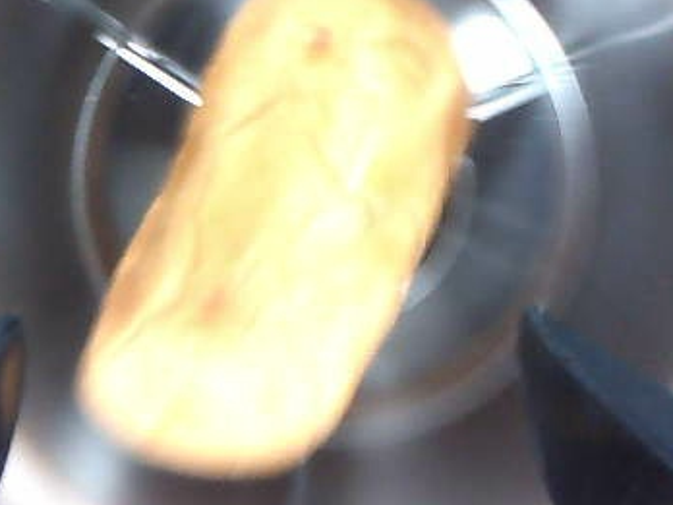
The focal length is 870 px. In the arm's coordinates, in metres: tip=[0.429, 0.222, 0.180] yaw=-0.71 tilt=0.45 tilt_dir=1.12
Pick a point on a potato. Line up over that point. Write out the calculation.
Potato: at (252, 300)
Spot straight below the gripper: (289, 322)
Offset right in the picture ≈ -0.007 m
Offset up in the picture ≈ 0.003 m
Picture right, in the arm's axes = (cos(yaw), sin(yaw)) = (cos(-0.71), sin(-0.71)) = (0.758, -0.652)
Picture up, in the arm's axes = (-sin(yaw), cos(yaw)) = (0.652, 0.758)
Move = offset right × picture right + offset up × picture up = -0.007 × (0.758, -0.652) + 0.003 × (0.652, 0.758) = (-0.003, 0.007) m
New position = tip + move = (0.429, 0.222) + (-0.003, 0.007) = (0.426, 0.229) m
Length of the move = √((-0.003)² + 0.007²) = 0.008 m
Lined up before the move (within 0.02 m)? 0.008 < 0.02, so yes
